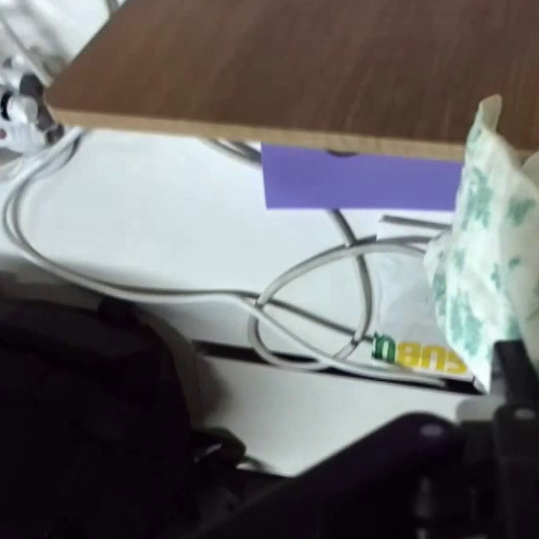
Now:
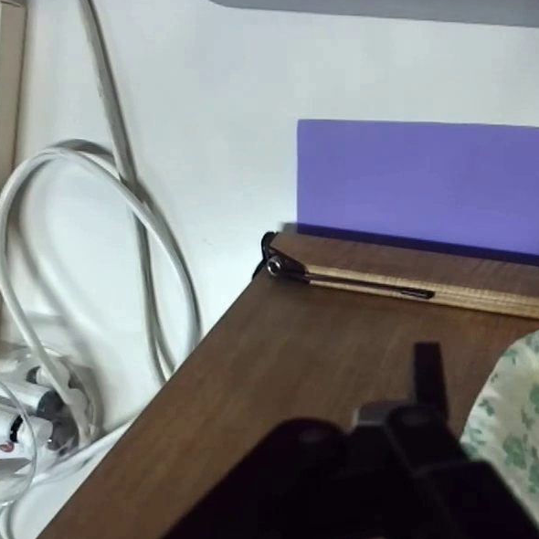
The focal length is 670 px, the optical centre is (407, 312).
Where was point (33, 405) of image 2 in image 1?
[15, 85]
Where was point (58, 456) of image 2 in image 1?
[47, 140]
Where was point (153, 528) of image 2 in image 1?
[139, 72]
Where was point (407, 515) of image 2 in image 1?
on the gripper
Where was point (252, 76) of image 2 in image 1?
out of view
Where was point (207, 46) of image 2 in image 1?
out of view
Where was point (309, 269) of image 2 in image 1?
out of view
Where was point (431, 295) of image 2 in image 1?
out of view
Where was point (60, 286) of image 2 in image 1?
out of view
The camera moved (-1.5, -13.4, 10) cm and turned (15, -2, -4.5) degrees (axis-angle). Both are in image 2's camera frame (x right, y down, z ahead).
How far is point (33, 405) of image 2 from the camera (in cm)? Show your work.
Match in image 1: (15, 85)
Lens distortion: small
With the camera's turn undone = (15, 85) rotated by (-15, 2, 4.5) degrees = (77, 244)
Disparity in y = 244 − 405 = -161 px
Pixels from centre = 244 − 312 = -68 px
Depth = (focal length × move down − pixels from centre × move ahead) ÷ disparity = (670 × (-13.4) − (-68) × 10) ÷ (-161) = (-8978 − (-680)) ÷ (-161) = -8298 ÷ (-161) = 51.5 cm
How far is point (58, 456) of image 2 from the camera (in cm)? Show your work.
Match in image 1: (47, 140)
Lens distortion: small
With the camera's turn undone = (47, 140) rotated by (-15, 2, 4.5) degrees = (96, 295)
Disparity in y = 295 − 456 = -161 px
Pixels from centre = 295 − 312 = -17 px
Depth = (focal length × move down − pixels from centre × move ahead) ÷ disparity = (670 × (-13.4) − (-17) × 10) ÷ (-161) = (-8978 − (-170)) ÷ (-161) = -8808 ÷ (-161) = 54.7 cm
